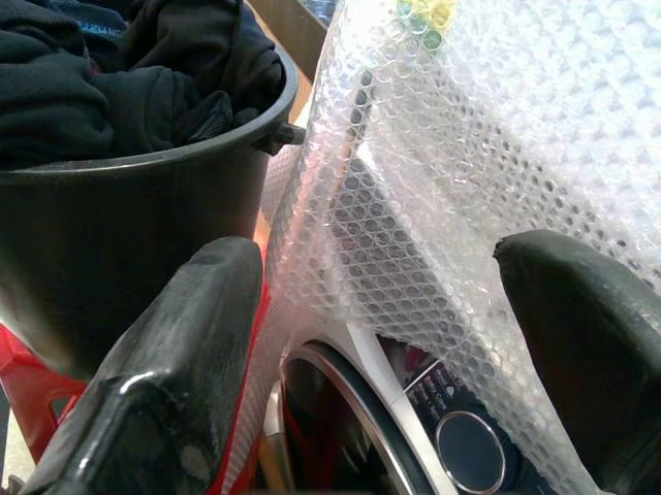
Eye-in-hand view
camera depth of the bubble wrap at <465, 186>:
7.6 inches
camera-to-point at <458, 146> distance:
7.5 inches
Distance (the bubble wrap at <465, 186>, the point at <254, 400>):
18.2 inches
viewer distance to the point at <433, 21>:
7.1 inches
the point at <433, 21> to the point at <451, 248> straight line:
4.1 inches
measured depth of the point at <446, 149>:
7.6 inches
